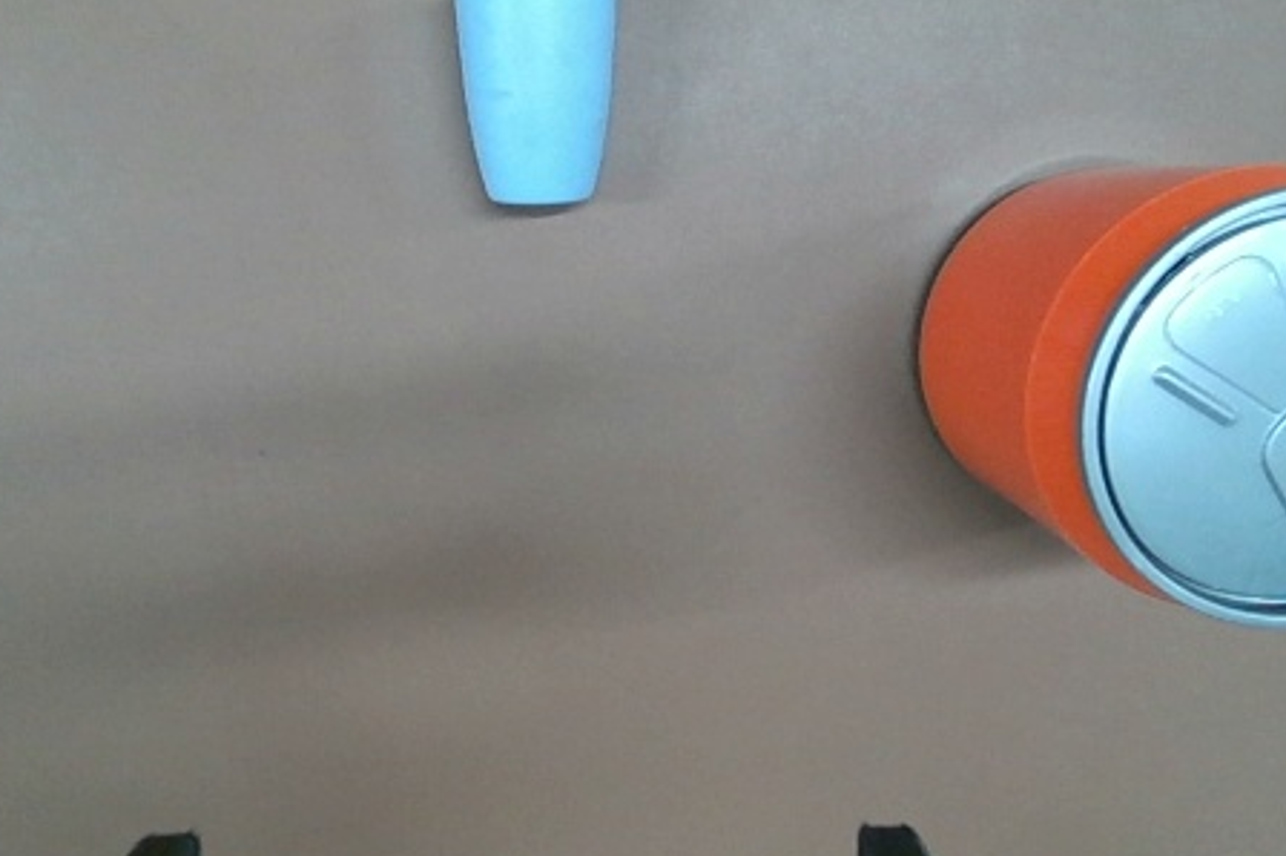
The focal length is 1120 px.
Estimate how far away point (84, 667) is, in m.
0.639
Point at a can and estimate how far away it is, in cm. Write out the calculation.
Pixel: (1235, 377)
Edge pixels: (1218, 168), (1218, 616)
Span in the image = 616 - 168 = 448 px
Physical span ≈ 16.6 cm
Distance = focal length · physical span / span in the image = 1120 · 16.6 / 448 = 41.5 cm
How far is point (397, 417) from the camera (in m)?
0.604
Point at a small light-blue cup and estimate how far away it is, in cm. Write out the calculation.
Pixel: (532, 21)
Edge pixels: (466, 87), (609, 87)
Span in the image = 609 - 466 = 143 px
Physical span ≈ 6.8 cm
Distance = focal length · physical span / span in the image = 1120 · 6.8 / 143 = 53.3 cm
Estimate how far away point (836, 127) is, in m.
0.567
